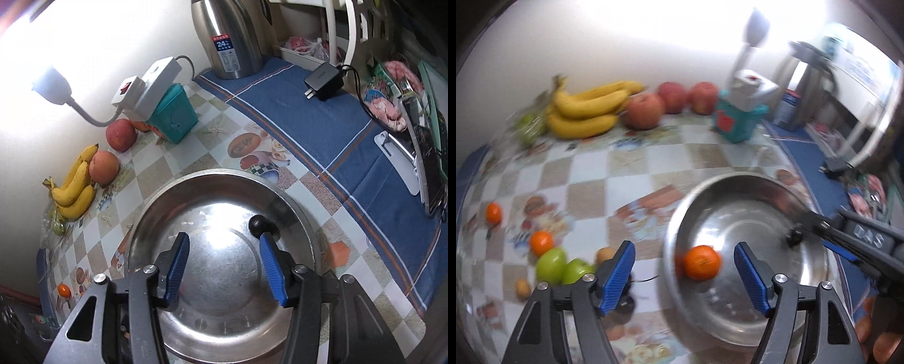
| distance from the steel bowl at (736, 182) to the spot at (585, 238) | 8.5 inches. |
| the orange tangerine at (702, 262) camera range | 6.5 inches. |
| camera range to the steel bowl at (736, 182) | 9.1 inches. |
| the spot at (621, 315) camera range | 5.9 inches. |
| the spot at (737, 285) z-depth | 7.2 inches. |
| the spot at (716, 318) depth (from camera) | 6.1 inches. |
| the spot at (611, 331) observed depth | 5.3 inches. |
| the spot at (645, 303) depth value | 6.4 inches. |
